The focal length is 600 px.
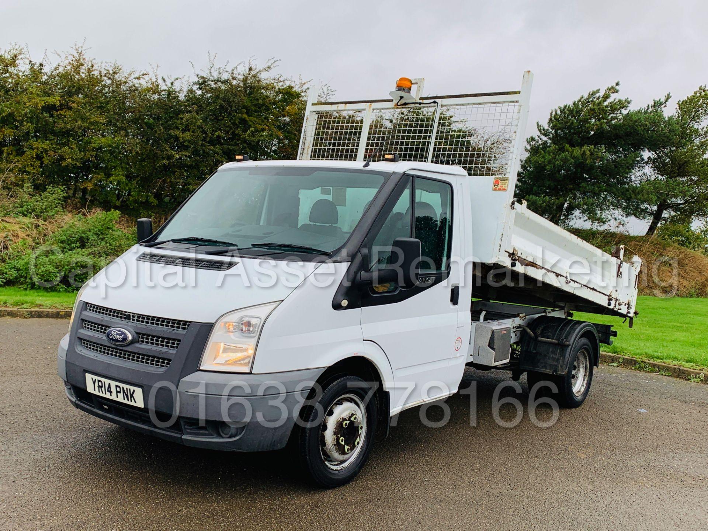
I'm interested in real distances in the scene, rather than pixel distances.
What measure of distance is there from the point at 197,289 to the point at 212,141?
19.1m

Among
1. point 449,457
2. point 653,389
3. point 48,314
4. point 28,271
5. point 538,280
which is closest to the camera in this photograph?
point 449,457

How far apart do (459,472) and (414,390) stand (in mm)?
707

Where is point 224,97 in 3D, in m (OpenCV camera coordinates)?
(-4.68, -6.09, 21.75)

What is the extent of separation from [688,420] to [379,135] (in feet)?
14.5

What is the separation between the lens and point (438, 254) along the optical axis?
474 cm

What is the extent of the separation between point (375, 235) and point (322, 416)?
128 cm

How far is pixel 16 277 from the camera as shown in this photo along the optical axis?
1273 centimetres

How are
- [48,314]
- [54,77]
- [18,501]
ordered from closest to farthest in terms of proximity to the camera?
[18,501]
[48,314]
[54,77]

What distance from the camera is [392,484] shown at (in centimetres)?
427

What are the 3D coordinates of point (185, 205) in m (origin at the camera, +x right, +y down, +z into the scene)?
(-1.39, -0.50, 4.97)

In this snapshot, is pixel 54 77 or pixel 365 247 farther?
pixel 54 77

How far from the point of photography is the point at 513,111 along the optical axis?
5.43 metres

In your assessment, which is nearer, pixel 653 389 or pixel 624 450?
pixel 624 450

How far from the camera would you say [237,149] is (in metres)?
21.7

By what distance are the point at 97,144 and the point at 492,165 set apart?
18.1 m

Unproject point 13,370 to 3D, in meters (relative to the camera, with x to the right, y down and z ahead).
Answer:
(-3.72, 1.14, 6.55)

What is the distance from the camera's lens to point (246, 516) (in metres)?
3.67

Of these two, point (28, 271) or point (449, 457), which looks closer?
point (449, 457)

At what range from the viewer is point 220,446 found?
357 centimetres

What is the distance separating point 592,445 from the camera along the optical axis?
5.38 m

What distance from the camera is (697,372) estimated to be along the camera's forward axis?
8.35m

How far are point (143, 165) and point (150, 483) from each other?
64.3 feet
